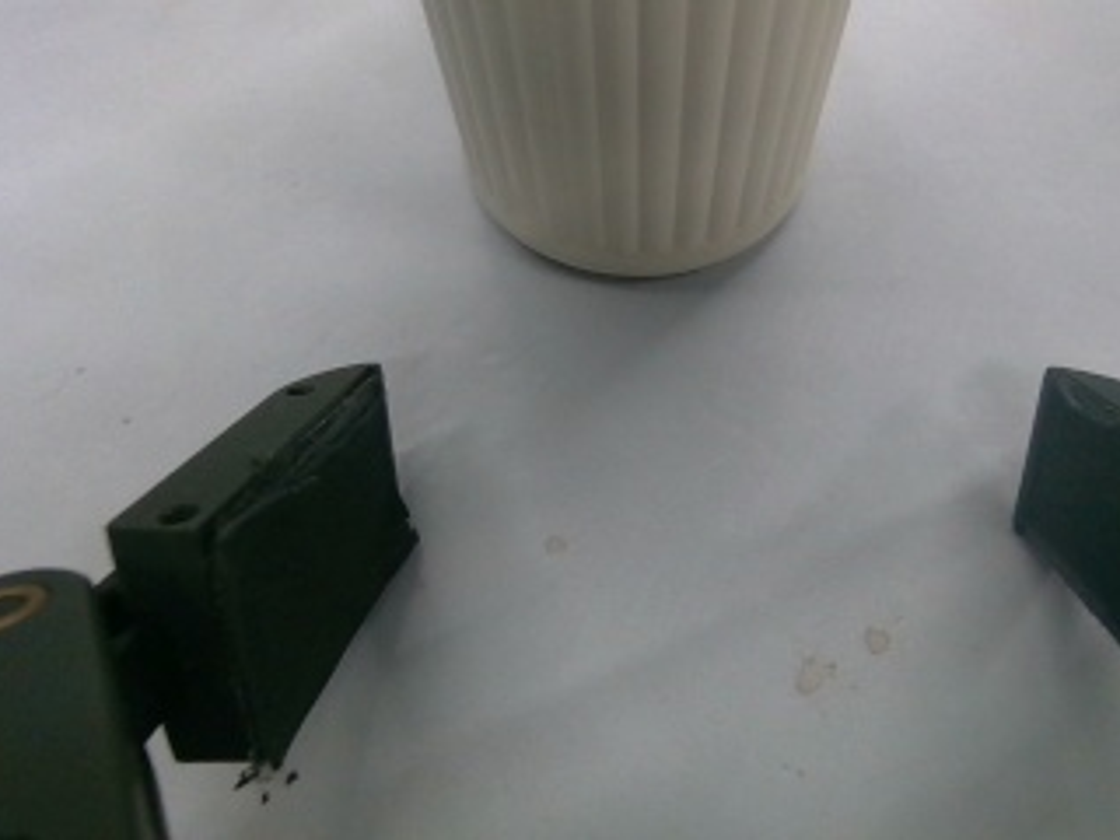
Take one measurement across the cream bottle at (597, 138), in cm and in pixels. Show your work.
Physical size ≈ 5.0 cm
Edge pixels: (460, 138), (813, 138)
Apparent size = 813 - 460 = 353 px
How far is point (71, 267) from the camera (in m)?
0.12
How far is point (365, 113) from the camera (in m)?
0.13
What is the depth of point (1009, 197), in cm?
12.6
